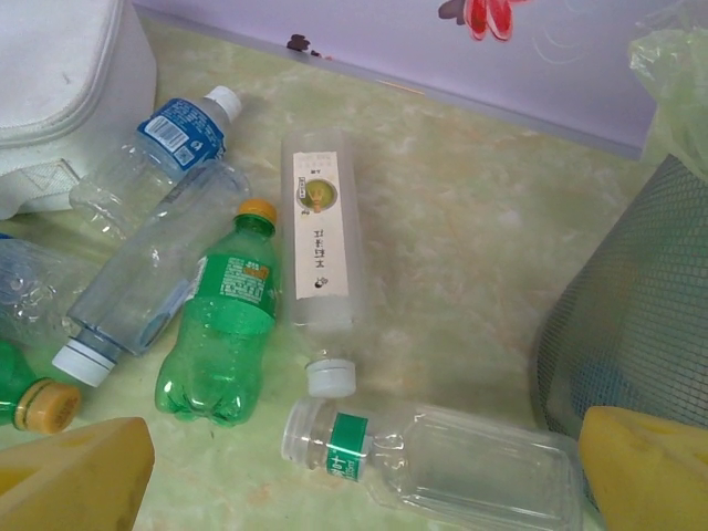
Which object, the green bottle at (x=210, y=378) or the orange cap at (x=48, y=406), has the smaller real-world dimensions?
[A] the green bottle
[B] the orange cap
B
The white cap at (x=77, y=360) is where the green bottle has to end up. Which way does it move, left or right?
[A] right
[B] left
B
From the camera's view, does the orange cap at (x=48, y=406) sit to the right or to the left of the green bottle?
[A] right
[B] left
B
Is the white cap at (x=77, y=360) under 30 mm across?
[A] Yes
[B] No
A
